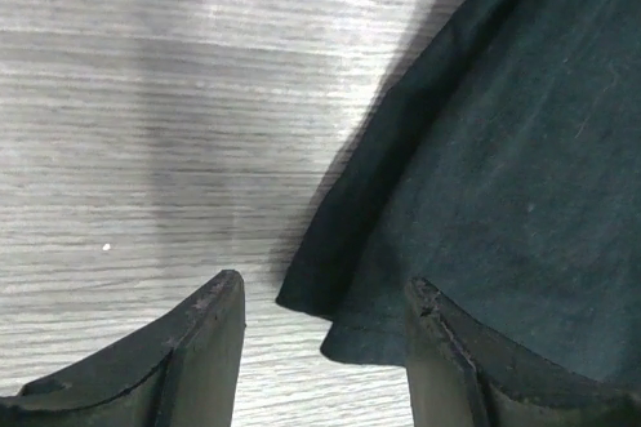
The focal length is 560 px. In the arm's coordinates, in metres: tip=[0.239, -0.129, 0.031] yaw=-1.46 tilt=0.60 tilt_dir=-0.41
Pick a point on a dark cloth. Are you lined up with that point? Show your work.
Dark cloth: at (617, 134)
Going straight down, the gripper lands at: (304, 259)
Offset right in the picture ≈ 0.100 m
Offset up in the picture ≈ 0.032 m
Picture right, in the arm's axes = (cos(yaw), sin(yaw)) = (cos(-1.46), sin(-1.46)) = (0.111, -0.994)
Picture up, in the arm's axes = (-sin(yaw), cos(yaw)) = (0.994, 0.111)
Move = offset right · picture right + offset up · picture up = 0.100 · (0.111, -0.994) + 0.032 · (0.994, 0.111) = (0.043, -0.096) m
New position = tip + move = (0.239, -0.129) + (0.043, -0.096) = (0.282, -0.225) m
Length of the move = √(0.043² + (-0.096)²) = 0.105 m
Lined up (within 0.02 m)? 0.105 ≥ 0.02, so no
